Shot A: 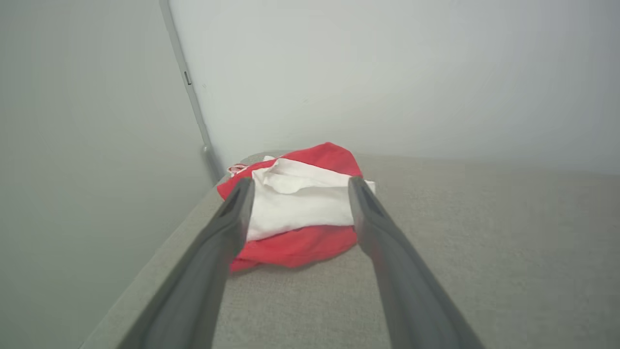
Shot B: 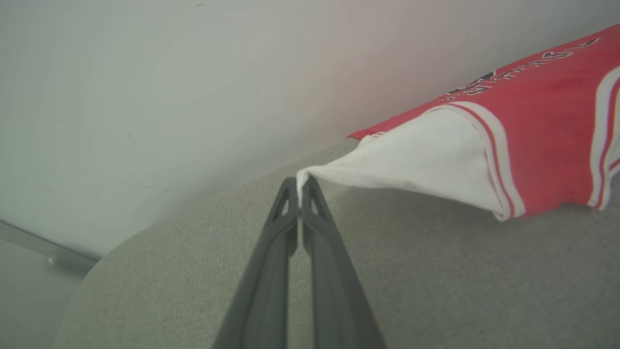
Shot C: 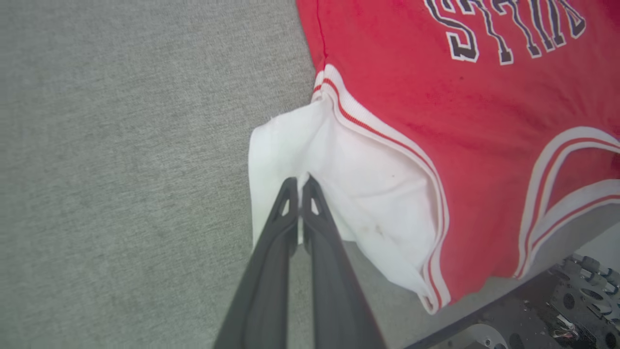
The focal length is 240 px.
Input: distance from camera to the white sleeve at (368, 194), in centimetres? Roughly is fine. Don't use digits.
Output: fourteen centimetres
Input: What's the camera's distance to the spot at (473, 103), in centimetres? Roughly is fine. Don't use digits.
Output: sixteen centimetres
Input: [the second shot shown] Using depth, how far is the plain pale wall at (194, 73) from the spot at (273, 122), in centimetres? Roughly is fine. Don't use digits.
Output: fourteen centimetres
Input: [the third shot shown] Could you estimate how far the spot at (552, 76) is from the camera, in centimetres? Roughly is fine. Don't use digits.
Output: seventeen centimetres
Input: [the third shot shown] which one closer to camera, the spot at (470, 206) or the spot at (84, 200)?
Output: the spot at (84, 200)
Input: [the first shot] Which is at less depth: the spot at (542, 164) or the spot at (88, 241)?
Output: the spot at (88, 241)
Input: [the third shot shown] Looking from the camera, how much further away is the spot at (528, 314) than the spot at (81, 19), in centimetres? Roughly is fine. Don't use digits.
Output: twenty-one centimetres
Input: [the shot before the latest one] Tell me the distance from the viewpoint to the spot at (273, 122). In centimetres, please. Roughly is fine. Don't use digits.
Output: forty-one centimetres
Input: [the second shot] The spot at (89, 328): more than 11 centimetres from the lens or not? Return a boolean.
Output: true
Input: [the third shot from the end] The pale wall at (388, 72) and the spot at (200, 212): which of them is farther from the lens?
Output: the pale wall at (388, 72)
